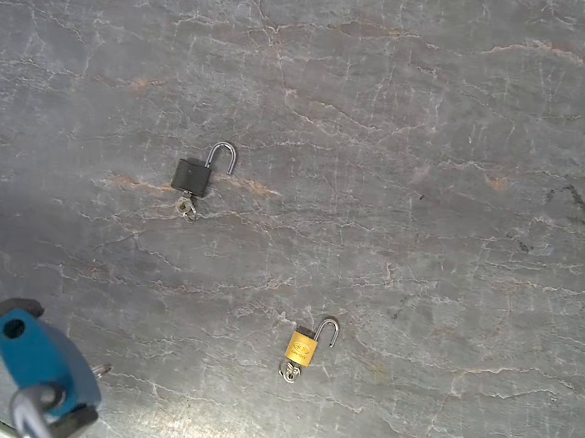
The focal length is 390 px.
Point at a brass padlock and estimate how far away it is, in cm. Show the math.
Pixel: (300, 349)
Edges: (279, 368), (335, 318)
Size in pixels = √((335 − 279)² + (368 − 318)²) = 75 px
Actual size ≈ 6.9 cm
Depth = focal length × actual size ÷ size in pixels = 390 × 6.9 ÷ 75 = 35.9 cm
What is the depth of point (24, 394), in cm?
12.4
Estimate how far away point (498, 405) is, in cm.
36.9
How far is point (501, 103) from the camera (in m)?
0.405
